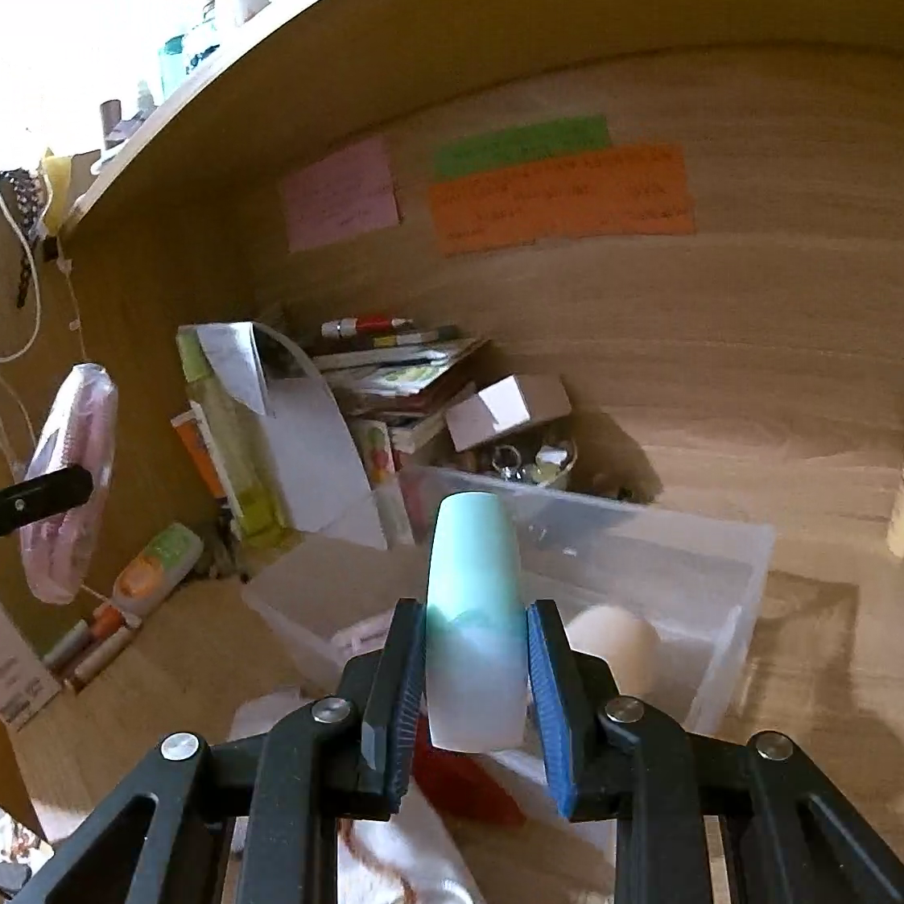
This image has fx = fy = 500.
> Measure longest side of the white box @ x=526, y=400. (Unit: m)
0.093 meters
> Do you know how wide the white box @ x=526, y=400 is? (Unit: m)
0.037 meters
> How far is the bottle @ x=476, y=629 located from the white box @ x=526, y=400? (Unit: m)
0.244 meters
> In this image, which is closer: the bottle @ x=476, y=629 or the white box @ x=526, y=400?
the bottle
